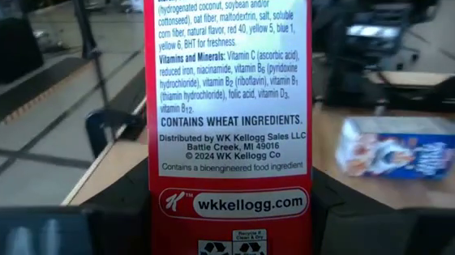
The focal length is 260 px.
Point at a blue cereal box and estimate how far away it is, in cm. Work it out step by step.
Location: (392, 146)
Edge pixels: (394, 178), (396, 117)
Size in pixels = sqrt((396 - 394)**2 + (178 - 117)**2) = 61 px
Actual size ~ 8.0 cm
Depth = focal length * actual size / size in pixels = 260 * 8.0 / 61 = 34.1 cm
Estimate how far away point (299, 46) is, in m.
0.07
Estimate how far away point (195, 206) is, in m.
0.07
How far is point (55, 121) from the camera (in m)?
2.13
